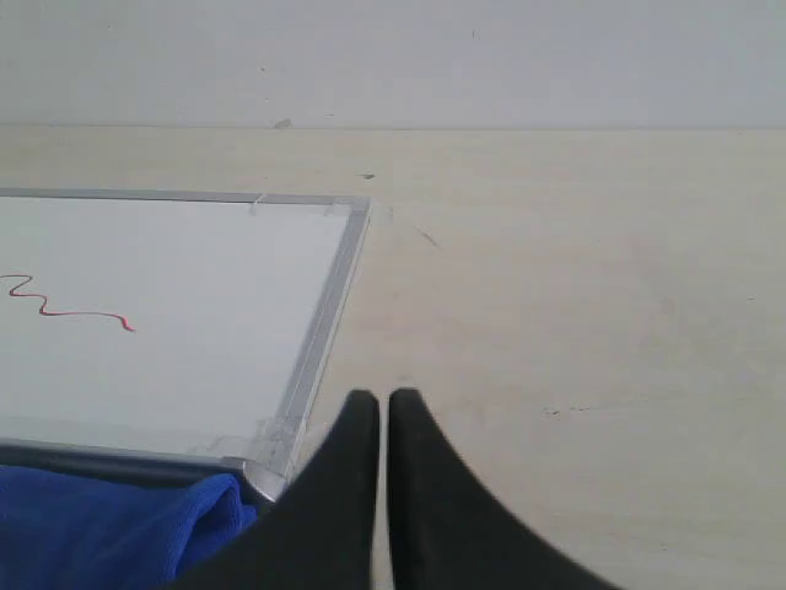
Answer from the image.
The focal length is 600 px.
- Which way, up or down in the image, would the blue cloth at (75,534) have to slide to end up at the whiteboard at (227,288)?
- up
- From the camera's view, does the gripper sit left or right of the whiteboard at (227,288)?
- right
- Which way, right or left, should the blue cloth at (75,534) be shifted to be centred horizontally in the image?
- right
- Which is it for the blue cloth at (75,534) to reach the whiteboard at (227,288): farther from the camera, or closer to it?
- farther
